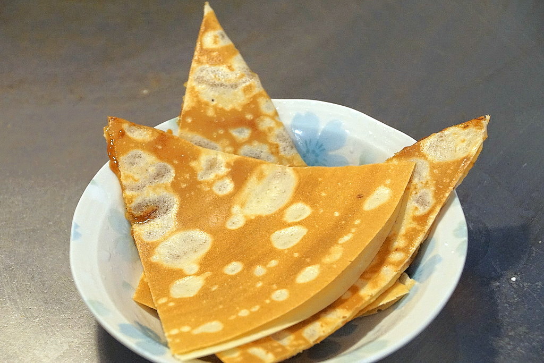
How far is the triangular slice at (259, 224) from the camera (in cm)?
72.7
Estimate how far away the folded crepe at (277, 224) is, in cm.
72.7
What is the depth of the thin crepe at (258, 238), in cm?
72.7
